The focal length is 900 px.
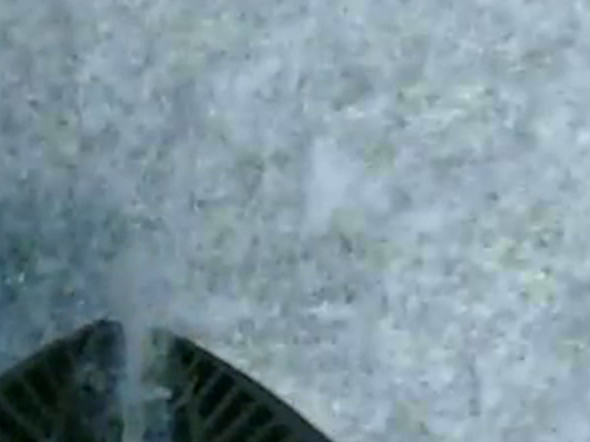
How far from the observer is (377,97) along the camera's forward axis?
14.3 centimetres

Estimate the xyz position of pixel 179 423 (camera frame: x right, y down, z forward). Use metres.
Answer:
(-0.015, 0.025, 0.114)

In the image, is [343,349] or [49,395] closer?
[49,395]

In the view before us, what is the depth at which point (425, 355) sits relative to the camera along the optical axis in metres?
0.140

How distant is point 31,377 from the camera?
0.111 m

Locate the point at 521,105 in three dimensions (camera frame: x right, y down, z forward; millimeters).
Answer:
(35, -18, 145)

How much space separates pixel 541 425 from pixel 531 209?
3.2 centimetres

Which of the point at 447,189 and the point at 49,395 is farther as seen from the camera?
the point at 447,189

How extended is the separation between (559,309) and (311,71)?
52 millimetres

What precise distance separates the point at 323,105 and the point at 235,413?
0.173ft

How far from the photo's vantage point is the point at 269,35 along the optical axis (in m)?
0.143

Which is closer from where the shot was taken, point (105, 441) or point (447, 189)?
point (105, 441)

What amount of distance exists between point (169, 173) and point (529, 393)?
0.207 feet

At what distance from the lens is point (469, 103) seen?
14.4 cm

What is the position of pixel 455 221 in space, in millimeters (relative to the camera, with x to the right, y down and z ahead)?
(24, 0, 142)

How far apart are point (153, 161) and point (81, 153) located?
0.011 metres

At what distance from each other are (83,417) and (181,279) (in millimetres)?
32

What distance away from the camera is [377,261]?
0.141 meters

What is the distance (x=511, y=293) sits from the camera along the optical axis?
0.142 metres

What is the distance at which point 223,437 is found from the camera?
10.8 centimetres

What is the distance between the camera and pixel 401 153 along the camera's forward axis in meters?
0.143
